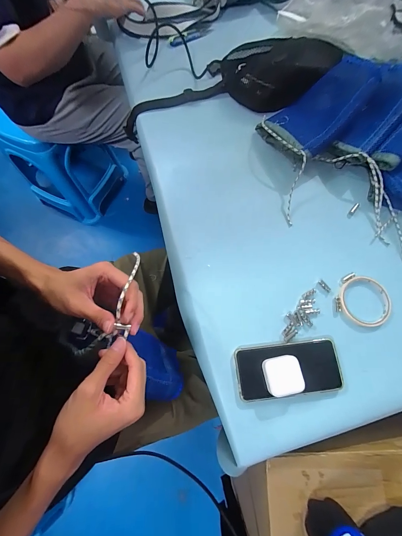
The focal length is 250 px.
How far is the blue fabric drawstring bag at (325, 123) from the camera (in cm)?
49.4
